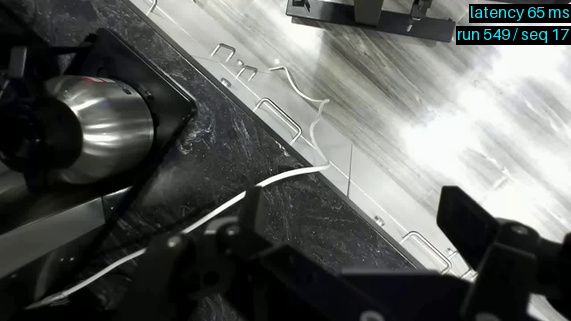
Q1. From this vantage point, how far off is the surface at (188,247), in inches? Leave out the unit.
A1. 4.1

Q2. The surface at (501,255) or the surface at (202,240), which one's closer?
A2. surface at (501,255)

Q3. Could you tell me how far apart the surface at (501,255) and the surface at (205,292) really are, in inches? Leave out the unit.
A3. 3.7

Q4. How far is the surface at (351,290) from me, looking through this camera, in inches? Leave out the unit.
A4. 3.1

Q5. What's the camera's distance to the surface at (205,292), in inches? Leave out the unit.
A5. 4.5

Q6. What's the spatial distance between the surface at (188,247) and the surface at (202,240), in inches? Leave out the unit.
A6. 0.5

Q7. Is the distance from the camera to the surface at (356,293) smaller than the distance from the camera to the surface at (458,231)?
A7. yes

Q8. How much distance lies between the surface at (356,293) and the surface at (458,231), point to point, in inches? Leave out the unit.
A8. 3.4

